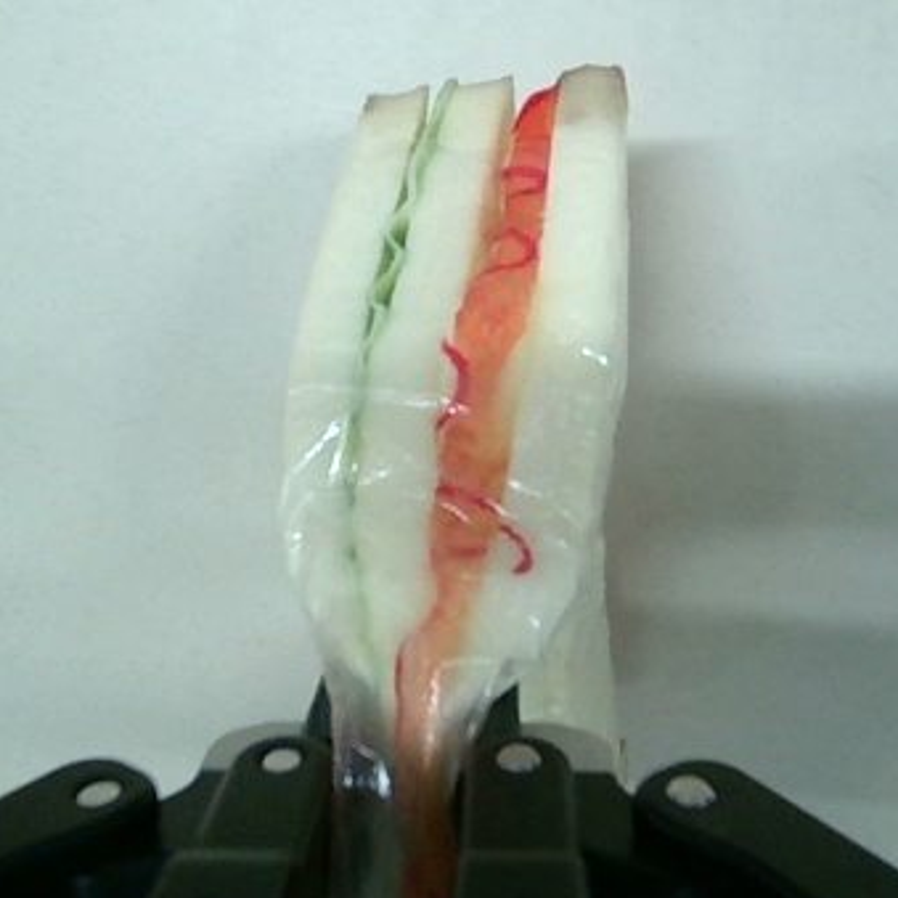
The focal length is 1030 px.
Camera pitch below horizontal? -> Around 75°
